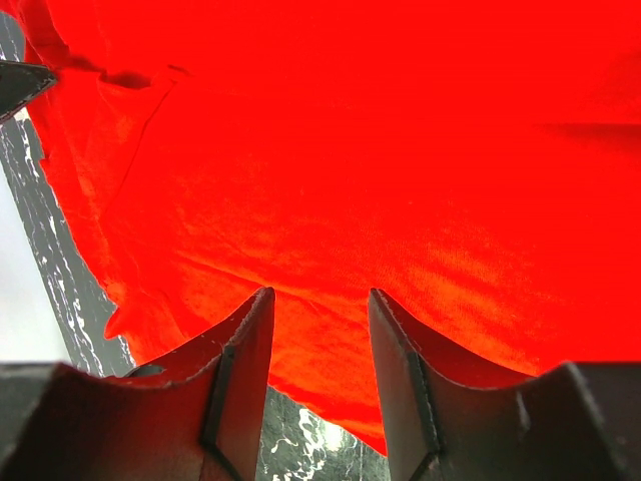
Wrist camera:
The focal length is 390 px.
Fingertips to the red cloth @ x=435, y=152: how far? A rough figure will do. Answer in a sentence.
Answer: Measured at the fingertips, my distance to the red cloth is 0.10 m.
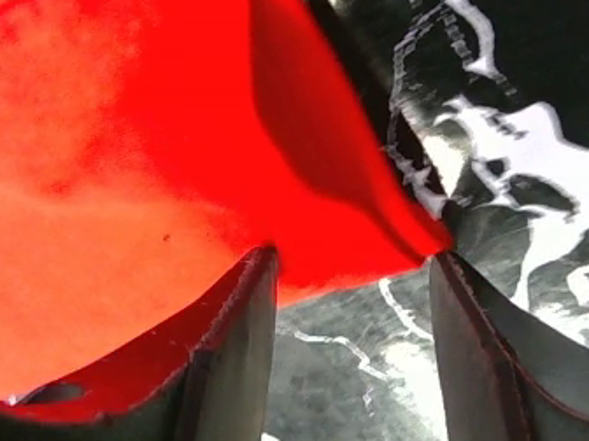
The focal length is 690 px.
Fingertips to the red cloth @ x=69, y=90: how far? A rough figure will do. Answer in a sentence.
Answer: Measured at the fingertips, my distance to the red cloth is 0.07 m.
